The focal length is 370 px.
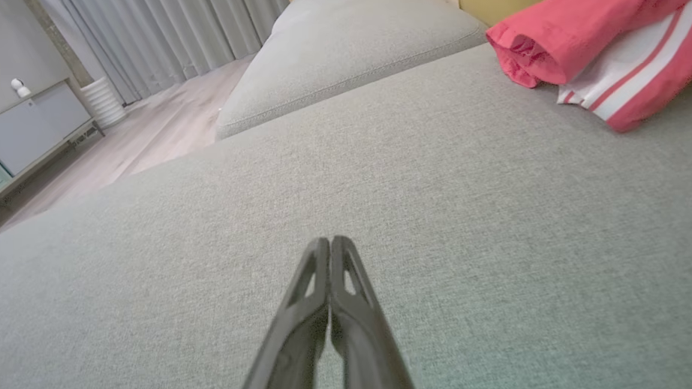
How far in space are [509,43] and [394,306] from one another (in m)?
0.25

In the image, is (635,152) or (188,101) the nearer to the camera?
(635,152)

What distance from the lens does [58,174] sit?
7.803 ft

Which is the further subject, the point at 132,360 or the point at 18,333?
the point at 18,333

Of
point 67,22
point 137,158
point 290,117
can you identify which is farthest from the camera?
point 67,22

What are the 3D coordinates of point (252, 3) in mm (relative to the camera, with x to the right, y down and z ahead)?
(-874, -1778, 3496)

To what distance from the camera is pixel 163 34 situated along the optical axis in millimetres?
3581

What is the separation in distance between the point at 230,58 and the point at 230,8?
1.489 feet

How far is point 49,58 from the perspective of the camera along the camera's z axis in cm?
299.6

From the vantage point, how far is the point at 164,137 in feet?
7.12

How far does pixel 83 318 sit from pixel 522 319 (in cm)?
27.8

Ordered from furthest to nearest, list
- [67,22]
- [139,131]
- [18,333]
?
[67,22] > [139,131] > [18,333]

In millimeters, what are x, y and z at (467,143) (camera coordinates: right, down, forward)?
(83, -34, 259)

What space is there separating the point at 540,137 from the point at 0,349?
41.5 cm

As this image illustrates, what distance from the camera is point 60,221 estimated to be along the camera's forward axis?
1.400 feet

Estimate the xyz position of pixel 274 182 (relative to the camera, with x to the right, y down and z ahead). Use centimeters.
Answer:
(-5.9, -1.0, 30.2)

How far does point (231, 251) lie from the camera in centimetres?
24.6

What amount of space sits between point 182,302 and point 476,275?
0.574 ft

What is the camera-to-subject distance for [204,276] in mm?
236

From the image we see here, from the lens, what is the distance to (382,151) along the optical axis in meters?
0.29

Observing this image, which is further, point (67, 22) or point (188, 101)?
point (67, 22)

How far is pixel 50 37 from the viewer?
2.88 m

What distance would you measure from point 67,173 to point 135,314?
2.71 metres
